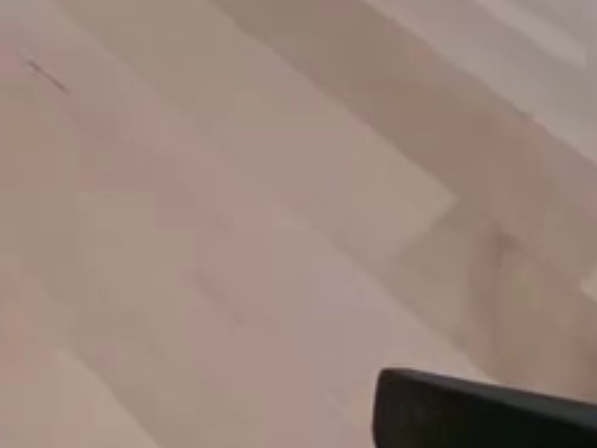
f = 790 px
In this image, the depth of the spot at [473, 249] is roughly twelve inches.
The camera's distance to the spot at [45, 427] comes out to nine inches.
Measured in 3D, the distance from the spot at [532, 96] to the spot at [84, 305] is eight inches.
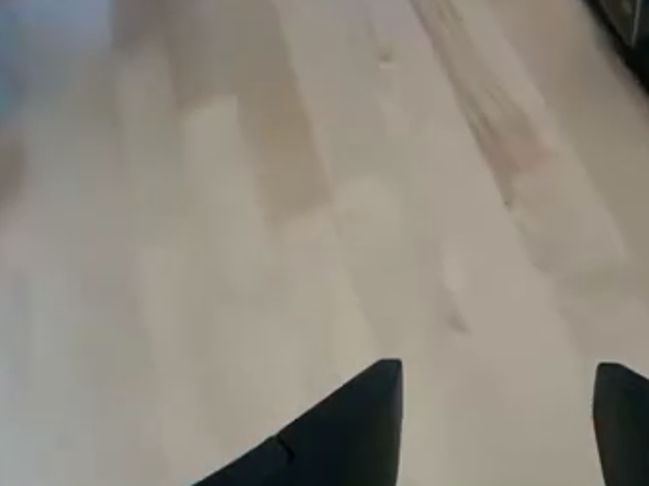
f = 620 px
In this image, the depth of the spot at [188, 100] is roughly nineteen inches.
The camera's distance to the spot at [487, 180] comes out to fourteen inches.
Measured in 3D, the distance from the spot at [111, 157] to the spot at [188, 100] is three inches.
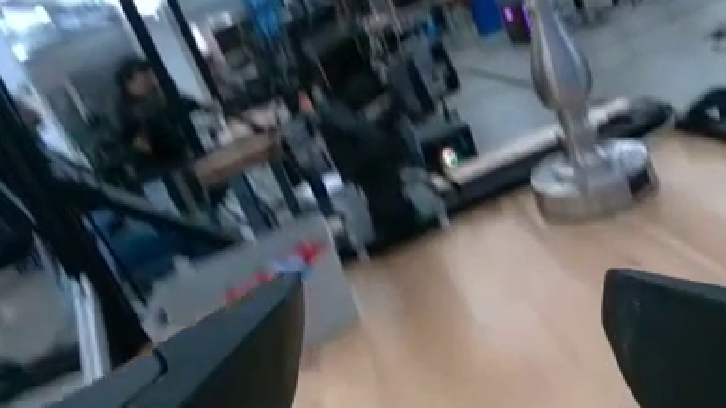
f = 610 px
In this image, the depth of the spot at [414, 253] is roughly twenty-seven inches.
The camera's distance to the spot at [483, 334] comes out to twenty inches.
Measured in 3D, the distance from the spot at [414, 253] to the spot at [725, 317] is twenty-five inches.
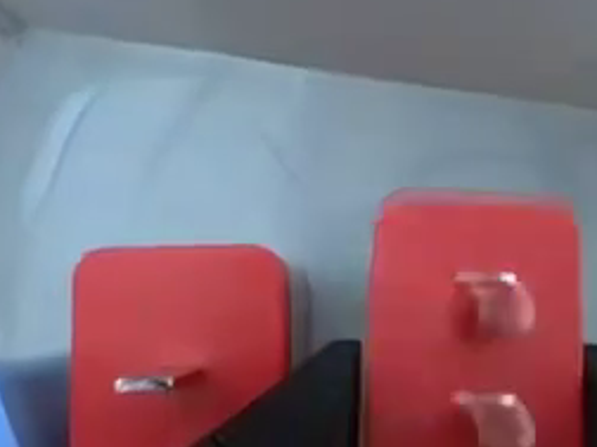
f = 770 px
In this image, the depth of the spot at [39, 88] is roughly seven inches.
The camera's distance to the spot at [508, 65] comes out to six inches.
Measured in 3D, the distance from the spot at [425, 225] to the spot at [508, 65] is two inches.
